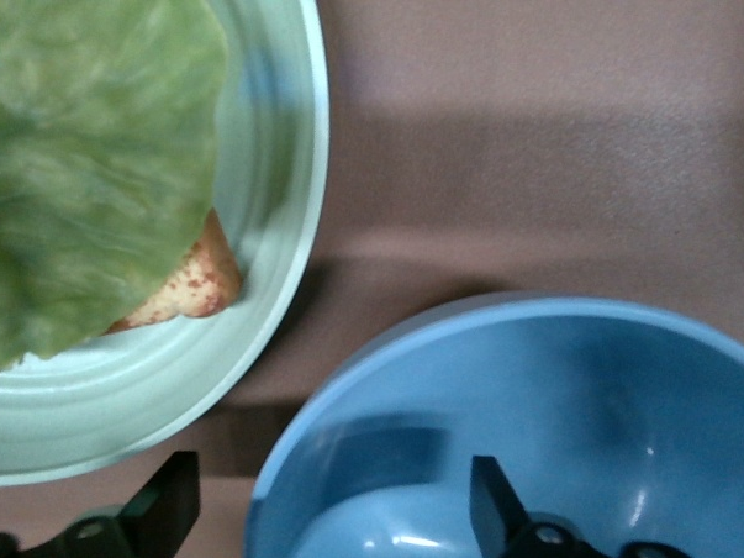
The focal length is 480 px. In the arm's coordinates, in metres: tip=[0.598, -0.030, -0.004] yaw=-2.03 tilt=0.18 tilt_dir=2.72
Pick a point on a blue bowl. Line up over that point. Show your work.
Blue bowl: at (559, 421)
Where the gripper would land: (335, 482)
Gap right in the image ≈ 0.072 m
Gap up in the image ≈ 0.026 m
Image right, in the arm's axes = (cos(yaw), sin(yaw)) = (cos(-2.03), sin(-2.03)) = (-0.443, -0.896)
Image up, in the arm's axes = (-sin(yaw), cos(yaw)) = (0.896, -0.443)
Move = gap right × image right + gap up × image up = 0.072 × (-0.443, -0.896) + 0.026 × (0.896, -0.443) = (-0.009, -0.076) m
Target = tip + move = (0.598, -0.030) + (-0.009, -0.076) = (0.589, -0.106) m
Distance to move = √((-0.009)² + (-0.076)²) = 0.077 m
Lined up before moving (within 0.02 m)? 0.077 ≥ 0.02, so no
